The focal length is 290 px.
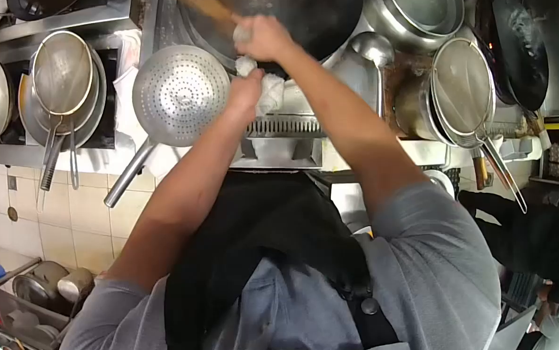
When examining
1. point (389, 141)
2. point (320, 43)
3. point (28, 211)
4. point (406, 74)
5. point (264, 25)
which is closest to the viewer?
point (389, 141)

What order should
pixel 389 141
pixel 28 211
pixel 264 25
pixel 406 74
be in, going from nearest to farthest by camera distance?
pixel 389 141 < pixel 264 25 < pixel 406 74 < pixel 28 211

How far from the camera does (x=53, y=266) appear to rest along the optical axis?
4.522ft

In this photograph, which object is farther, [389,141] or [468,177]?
[468,177]

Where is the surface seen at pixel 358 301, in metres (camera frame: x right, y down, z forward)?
(0.067, 0.106, 0.217)

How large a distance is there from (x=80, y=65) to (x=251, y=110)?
541 mm

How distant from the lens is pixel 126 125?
27.93 inches

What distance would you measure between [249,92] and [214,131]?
11.2 cm

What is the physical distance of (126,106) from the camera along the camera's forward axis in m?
0.684

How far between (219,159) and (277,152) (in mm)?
305

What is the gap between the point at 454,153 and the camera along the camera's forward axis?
860 mm

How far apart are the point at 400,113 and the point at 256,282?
751 mm

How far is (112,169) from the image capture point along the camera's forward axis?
2.729 feet

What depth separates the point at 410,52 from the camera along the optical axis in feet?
2.602

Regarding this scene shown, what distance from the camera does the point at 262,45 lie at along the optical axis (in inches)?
19.85

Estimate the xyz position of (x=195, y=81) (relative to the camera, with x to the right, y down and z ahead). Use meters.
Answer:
(-0.224, -0.248, 0.720)

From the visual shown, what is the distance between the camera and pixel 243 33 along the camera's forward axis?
531 mm

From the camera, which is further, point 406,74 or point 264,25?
point 406,74

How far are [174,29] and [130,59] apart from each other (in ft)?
0.531

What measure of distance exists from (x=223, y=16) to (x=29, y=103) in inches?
25.81

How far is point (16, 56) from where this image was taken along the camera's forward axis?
0.586 metres

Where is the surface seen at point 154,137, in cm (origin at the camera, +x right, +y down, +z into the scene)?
(-32.0, -9.0, 68.9)
